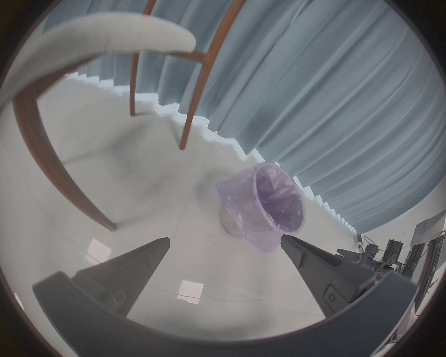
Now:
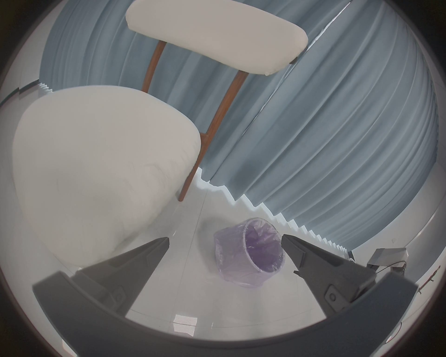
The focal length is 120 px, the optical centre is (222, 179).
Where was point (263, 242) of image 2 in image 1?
[279, 196]
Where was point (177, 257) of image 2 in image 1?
[173, 209]
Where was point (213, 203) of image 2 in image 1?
[221, 155]
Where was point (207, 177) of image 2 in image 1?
[214, 126]
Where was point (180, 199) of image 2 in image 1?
[181, 147]
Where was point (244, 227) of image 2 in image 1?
[255, 170]
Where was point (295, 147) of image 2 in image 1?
[317, 95]
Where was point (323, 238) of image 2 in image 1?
[336, 213]
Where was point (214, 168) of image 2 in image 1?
[223, 114]
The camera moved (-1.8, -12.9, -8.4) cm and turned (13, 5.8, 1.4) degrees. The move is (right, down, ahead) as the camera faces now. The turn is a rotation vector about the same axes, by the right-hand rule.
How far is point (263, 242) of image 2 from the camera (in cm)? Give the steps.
Match in image 1: (279, 196)
Lens distortion: too large to triangulate
Depth by eye ≈ 48.7 cm
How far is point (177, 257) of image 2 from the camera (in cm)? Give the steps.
Match in image 1: (173, 209)
Lens distortion: too large to triangulate
Depth by eye ≈ 42.7 cm
